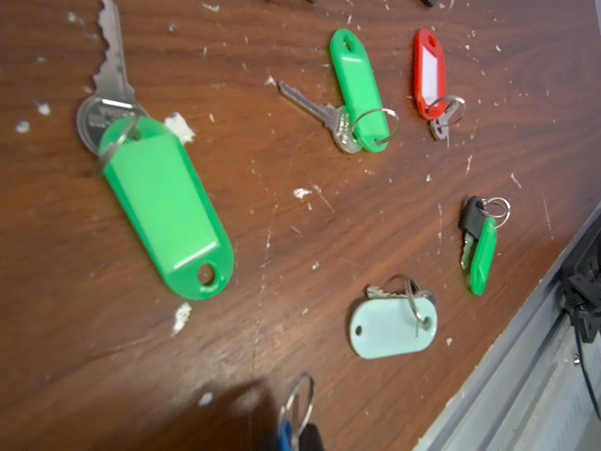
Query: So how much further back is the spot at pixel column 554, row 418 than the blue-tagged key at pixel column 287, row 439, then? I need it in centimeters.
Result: 15.8
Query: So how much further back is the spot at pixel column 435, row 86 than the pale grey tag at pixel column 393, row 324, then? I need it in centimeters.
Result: 4.4
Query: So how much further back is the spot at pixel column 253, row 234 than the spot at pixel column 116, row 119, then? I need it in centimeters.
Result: 2.2
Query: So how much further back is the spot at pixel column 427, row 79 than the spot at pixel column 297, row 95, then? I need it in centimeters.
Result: 5.3
